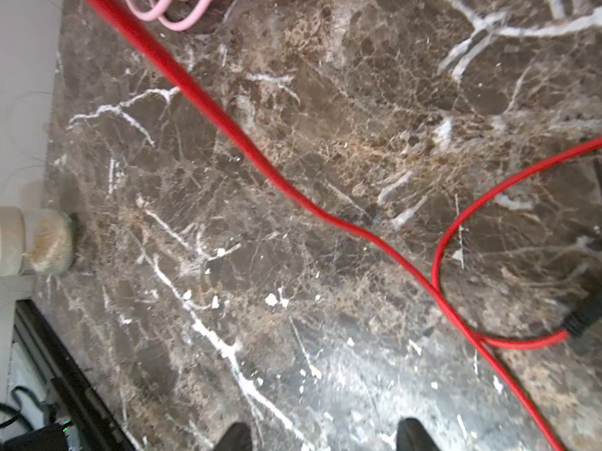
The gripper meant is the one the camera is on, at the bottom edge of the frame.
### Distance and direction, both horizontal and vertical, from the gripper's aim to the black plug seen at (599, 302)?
10.9 centimetres right, 1.4 centimetres up

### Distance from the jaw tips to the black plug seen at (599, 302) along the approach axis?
4.3 centimetres

